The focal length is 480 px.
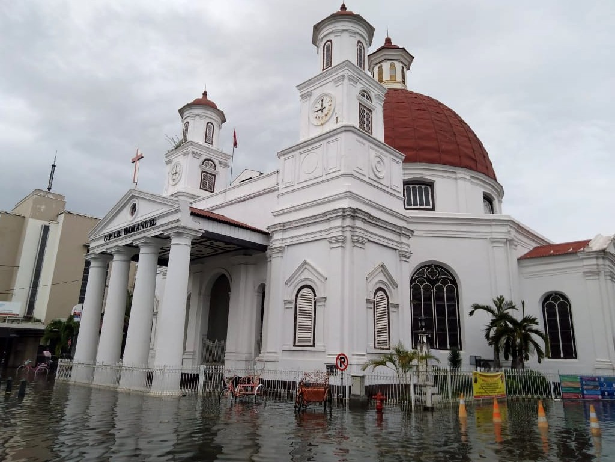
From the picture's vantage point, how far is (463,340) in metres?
24.4

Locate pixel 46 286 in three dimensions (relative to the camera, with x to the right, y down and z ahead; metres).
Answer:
(-23.75, 5.00, 43.50)

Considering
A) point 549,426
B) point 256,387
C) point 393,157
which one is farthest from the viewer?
point 393,157

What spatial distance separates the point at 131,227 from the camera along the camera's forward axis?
2216cm

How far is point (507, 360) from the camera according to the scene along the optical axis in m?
23.7

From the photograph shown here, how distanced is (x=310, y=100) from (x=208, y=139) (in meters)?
12.2

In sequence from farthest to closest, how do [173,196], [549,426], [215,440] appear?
[173,196] → [549,426] → [215,440]

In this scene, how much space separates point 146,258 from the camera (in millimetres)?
21047

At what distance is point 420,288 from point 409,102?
1311cm

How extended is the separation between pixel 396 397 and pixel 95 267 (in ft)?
56.3

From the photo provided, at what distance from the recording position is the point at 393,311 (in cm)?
2042

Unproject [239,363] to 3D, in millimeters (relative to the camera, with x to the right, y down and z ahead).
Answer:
(-3044, 5967, 21531)

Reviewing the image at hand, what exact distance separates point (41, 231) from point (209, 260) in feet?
93.1

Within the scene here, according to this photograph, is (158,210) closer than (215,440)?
No

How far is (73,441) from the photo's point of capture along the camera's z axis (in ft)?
28.2

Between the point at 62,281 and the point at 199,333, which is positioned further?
the point at 62,281

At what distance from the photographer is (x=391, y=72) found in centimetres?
4003

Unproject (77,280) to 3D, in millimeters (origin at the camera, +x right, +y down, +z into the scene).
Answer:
(-21332, 4545, 44375)

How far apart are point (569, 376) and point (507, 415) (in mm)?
8077

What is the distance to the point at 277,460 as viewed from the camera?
7.47 m

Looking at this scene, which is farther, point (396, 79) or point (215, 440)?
point (396, 79)

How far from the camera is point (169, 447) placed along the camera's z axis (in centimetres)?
821

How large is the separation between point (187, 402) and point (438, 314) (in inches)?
576
